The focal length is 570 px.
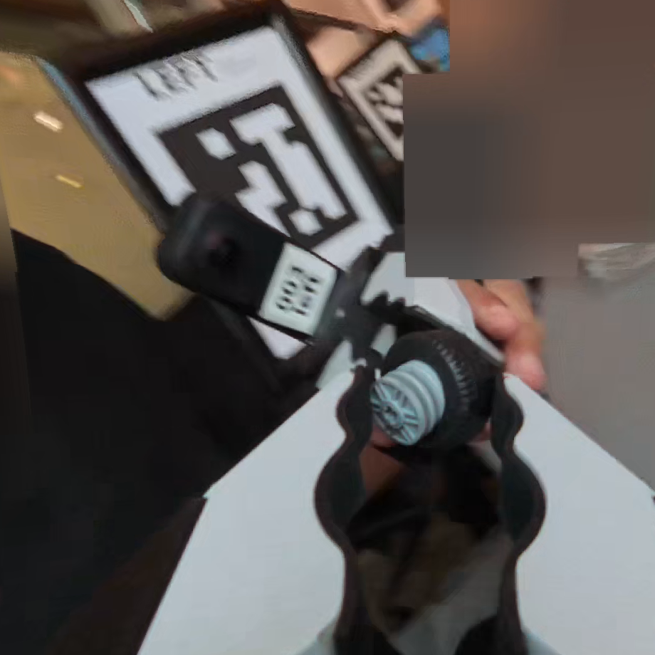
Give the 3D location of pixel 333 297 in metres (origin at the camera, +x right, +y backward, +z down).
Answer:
(0.005, -0.313, -0.012)

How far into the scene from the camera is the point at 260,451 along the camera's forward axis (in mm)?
106

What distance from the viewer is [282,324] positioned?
31.2cm

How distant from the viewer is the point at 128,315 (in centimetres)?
42.4

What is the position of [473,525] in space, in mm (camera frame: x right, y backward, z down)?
(159, -585, 219)

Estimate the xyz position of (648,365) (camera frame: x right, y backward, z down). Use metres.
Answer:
(0.195, -0.323, 0.023)

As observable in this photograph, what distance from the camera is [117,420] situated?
1.166ft

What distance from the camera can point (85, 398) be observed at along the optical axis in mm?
349

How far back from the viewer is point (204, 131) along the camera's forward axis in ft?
1.912

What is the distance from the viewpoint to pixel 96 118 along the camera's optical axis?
53.8 cm

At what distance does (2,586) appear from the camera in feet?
0.854

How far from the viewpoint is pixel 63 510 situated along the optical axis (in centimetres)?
29.9
